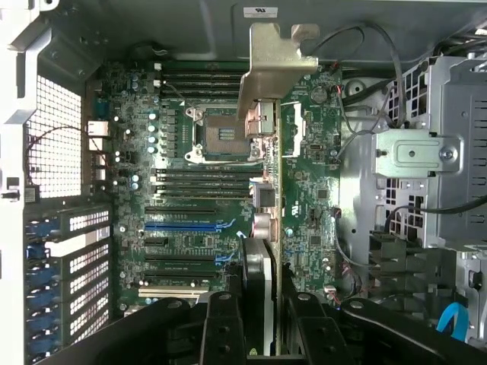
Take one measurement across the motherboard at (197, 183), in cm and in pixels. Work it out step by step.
Actual size ≈ 28.5 cm
Edge pixels: (113, 187), (338, 178)
Size in pixels = sqrt((338 - 113)^2 + (187 - 178)^2) = 225 px
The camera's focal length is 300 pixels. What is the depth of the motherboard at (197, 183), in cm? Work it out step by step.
Distance = focal length * actual size / size in pixels = 300 * 28.5 / 225 = 38.0 cm
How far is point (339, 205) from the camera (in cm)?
39.4
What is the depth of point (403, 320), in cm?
9.2
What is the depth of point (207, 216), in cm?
37.7
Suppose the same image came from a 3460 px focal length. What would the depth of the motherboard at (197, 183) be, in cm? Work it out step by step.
Distance = focal length * actual size / size in pixels = 3460 * 28.5 / 225 = 438.3 cm
